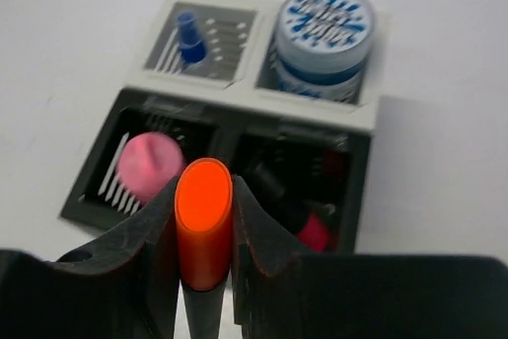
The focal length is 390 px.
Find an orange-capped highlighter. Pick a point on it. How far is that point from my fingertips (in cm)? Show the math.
Where the fingertips would meet: at (206, 186), depth ≈ 14.9 cm
Orange-capped highlighter: at (203, 203), depth ≈ 11.5 cm
Ahead = object depth - fingertip depth = 11.5 - 14.9 = -3.4 cm
Right of the fingertips ≈ 0.0 cm
Down from the fingertips ≈ 0.1 cm
Straight-line distance = sqrt(ahead^2 + right^2 + down^2) = sqrt((-3.4)^2 + 0.0^2 + 0.1^2) = 3.4 cm
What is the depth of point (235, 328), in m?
0.324
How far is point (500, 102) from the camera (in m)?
0.388
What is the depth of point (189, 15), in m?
0.293
